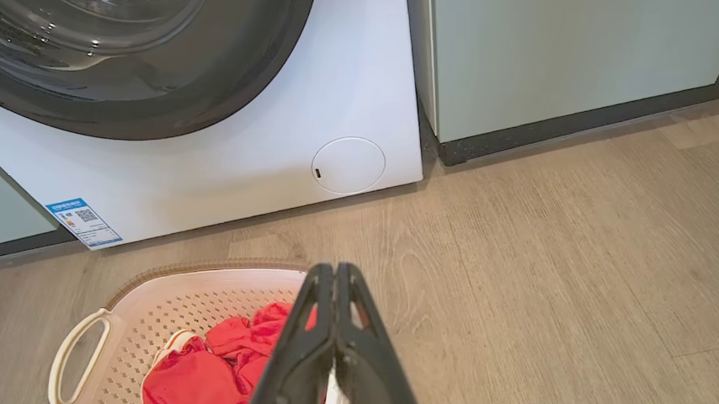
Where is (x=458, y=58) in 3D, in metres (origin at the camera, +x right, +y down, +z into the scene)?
(0.128, -0.188, 0.557)

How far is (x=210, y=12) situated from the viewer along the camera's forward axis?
0.44 meters

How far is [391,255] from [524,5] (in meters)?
0.37

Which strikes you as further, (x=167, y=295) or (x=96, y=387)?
(x=167, y=295)

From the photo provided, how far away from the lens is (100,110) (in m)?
0.49

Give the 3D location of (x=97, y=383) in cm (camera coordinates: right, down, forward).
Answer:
(-28.9, 20.1, 43.1)

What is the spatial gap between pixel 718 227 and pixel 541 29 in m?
0.35

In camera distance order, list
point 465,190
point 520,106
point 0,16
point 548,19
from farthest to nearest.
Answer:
point 465,190
point 520,106
point 548,19
point 0,16

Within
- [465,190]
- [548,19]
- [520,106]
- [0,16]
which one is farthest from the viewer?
[465,190]

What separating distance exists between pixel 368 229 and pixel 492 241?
186 mm

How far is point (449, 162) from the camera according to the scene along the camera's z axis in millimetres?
716

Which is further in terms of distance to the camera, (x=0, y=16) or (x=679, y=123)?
(x=679, y=123)

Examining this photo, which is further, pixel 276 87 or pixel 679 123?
pixel 679 123

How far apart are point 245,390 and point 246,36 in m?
0.39

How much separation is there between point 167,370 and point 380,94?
442mm

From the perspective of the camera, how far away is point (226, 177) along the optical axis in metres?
0.62

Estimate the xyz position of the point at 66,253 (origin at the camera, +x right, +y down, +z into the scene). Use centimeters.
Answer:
(-57.6, 10.2, 76.6)

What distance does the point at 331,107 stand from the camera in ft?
1.85

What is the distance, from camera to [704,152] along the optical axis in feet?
2.18

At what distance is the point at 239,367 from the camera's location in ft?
1.54

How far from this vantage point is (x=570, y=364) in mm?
484

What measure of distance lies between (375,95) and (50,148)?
18.14 inches

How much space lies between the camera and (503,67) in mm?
577
